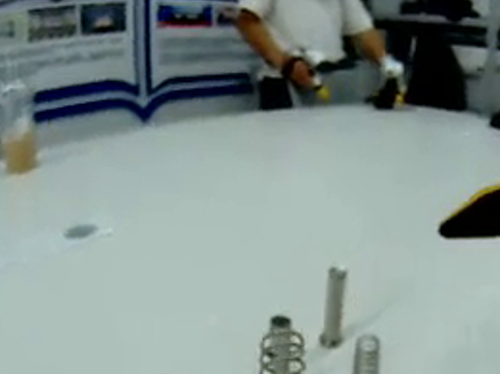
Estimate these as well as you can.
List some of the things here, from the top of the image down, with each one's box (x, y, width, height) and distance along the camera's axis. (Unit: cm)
1. gray mesh chair: [289, 59, 92, 48]; 163.2 cm
2. clear plastic bottle: [0, 81, 38, 94]; 66.0 cm
3. metal pin: [320, 267, 27, 80]; 26.9 cm

